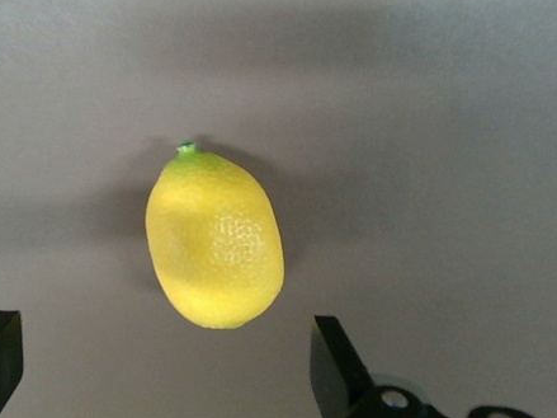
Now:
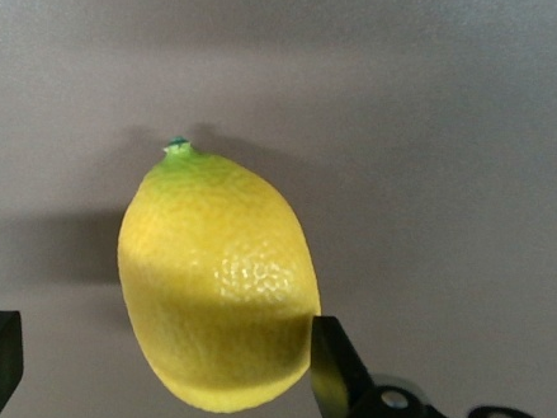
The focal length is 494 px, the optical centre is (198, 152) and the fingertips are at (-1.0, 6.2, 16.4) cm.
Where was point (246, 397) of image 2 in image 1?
[235, 314]
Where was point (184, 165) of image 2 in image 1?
[190, 158]
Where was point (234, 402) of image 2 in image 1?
[225, 318]
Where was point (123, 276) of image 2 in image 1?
[149, 232]
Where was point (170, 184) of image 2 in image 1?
[181, 170]
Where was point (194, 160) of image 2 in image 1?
[197, 155]
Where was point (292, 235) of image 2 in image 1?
[261, 203]
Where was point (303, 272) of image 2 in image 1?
[269, 227]
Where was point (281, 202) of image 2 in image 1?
[254, 183]
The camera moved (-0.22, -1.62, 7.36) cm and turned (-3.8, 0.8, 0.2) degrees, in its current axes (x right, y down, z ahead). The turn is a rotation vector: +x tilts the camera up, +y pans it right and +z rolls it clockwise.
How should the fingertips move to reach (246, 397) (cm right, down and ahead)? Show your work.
Match in image 1: (235, 314)
Lens distortion: small
Without the rotation = (235, 314) rotated by (3.8, -0.8, -0.2) degrees = (228, 278)
Parallax in y = 278 - 397 = -119 px
Pixels from centre = 278 - 152 = 126 px
Depth = (focal length * move down - pixels from centre * move ahead) / parallax = (494 * (-1.62) - 126 * 7.36) / (-119) = (-800.28 - 927.36) / (-119) = -1727.64 / (-119) = 14.5 cm
Right of the camera = (x - centre x) * depth / focal length = (246 - 198) * 14.5 / 494 = 1.4 cm
Down from the camera = (y - centre y) * depth / focal length = (397 - 152) * 14.5 / 494 = 7.2 cm
Offset = (right, down, depth) - fingertips = (1.4, 7.2, 14.5) - (-1.0, 6.2, 16.4) = (2.4, 1.0, -1.9) cm
Is that point where the fingertips would close? maybe
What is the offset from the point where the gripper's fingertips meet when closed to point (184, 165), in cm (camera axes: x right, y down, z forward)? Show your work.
Match in image 1: (190, 158)
Lens distortion: small
Without the rotation = (190, 158) rotated by (3.8, -0.8, -0.2) degrees = (183, 125)
Parallax in y = 125 - 165 = -40 px
Pixels from centre = 125 - 152 = -27 px
Depth = (focal length * move down - pixels from centre * move ahead) / parallax = (494 * (-1.62) - (-27) * 7.36) / (-40) = (-800.28 - (-198.72)) / (-40) = -601.56 / (-40) = 15.0 cm
Right of the camera = (x - centre x) * depth / focal length = (184 - 198) * 15.0 / 494 = -0.4 cm
Down from the camera = (y - centre y) * depth / focal length = (165 - 152) * 15.0 / 494 = 0.4 cm
Offset = (right, down, depth) - fingertips = (-0.4, 0.4, 15.0) - (-1.0, 6.2, 16.4) = (0.6, -5.8, -1.4) cm
Is that point where the fingertips would close? no
